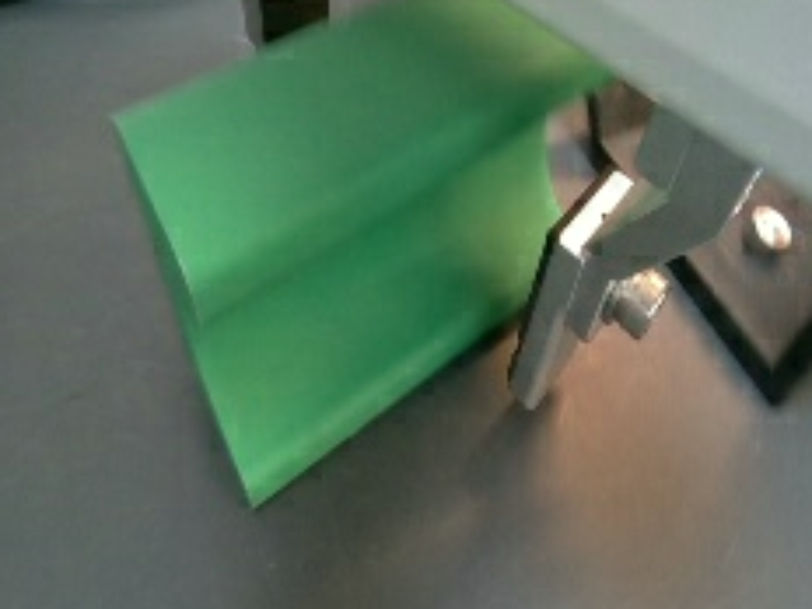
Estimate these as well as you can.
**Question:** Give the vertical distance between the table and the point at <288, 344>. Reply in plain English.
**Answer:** Its height is 21 millimeters.

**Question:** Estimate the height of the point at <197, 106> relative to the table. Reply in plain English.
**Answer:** Its height is 59 millimeters.

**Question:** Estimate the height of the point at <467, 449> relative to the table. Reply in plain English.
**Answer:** It's 0 millimeters up.

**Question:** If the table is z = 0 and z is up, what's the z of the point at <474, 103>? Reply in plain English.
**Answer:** Its height is 58 millimeters.

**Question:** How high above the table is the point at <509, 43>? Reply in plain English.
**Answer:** Its height is 59 millimeters.

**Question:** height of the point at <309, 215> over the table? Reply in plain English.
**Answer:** Its height is 57 millimeters.

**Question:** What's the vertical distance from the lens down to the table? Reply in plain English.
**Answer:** The camera is at 115 millimeters.

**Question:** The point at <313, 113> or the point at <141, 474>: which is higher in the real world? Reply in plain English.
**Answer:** It's the point at <313, 113>.

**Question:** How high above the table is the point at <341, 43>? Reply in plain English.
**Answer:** Its height is 60 millimeters.

